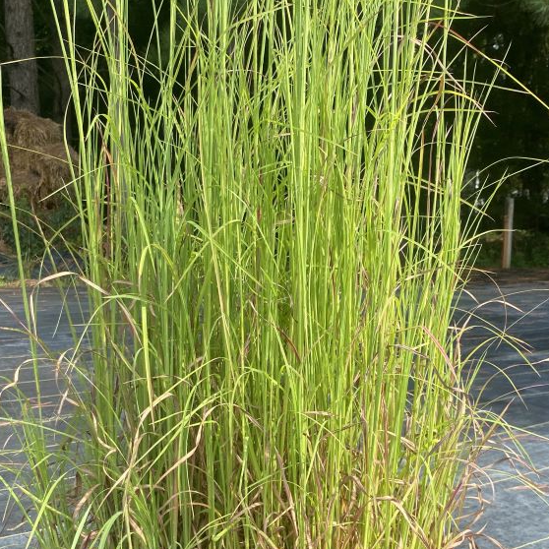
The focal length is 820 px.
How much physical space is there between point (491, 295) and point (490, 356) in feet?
8.40

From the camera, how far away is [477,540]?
5.81 feet

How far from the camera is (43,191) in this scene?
824 centimetres

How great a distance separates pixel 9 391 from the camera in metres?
2.88

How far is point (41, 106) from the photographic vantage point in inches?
577

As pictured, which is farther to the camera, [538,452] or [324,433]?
[538,452]

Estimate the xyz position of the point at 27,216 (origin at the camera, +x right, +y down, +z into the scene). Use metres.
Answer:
(-2.35, -0.55, 7.88)

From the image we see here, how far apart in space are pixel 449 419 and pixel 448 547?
6.3 inches

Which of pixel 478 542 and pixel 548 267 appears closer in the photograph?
pixel 478 542

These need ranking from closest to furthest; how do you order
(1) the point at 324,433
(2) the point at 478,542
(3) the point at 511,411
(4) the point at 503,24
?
(1) the point at 324,433 < (2) the point at 478,542 < (3) the point at 511,411 < (4) the point at 503,24

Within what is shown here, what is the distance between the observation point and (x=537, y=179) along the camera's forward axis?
37.6 feet

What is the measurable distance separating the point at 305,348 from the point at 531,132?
10727 mm

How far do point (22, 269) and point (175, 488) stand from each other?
0.34 m

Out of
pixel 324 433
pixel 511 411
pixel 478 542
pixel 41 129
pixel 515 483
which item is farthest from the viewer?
pixel 41 129

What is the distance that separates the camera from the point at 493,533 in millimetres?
1765

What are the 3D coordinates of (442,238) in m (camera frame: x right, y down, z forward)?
(0.22, -0.05, 1.08)

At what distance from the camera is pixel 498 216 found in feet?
34.7

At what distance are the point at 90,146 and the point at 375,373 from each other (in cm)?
46

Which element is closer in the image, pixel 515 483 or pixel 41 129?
pixel 515 483

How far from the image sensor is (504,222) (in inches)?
392

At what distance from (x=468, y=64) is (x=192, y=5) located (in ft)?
31.8

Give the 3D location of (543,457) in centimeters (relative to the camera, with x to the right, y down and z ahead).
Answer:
(74, 51, 227)

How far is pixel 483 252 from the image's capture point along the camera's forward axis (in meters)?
10.2
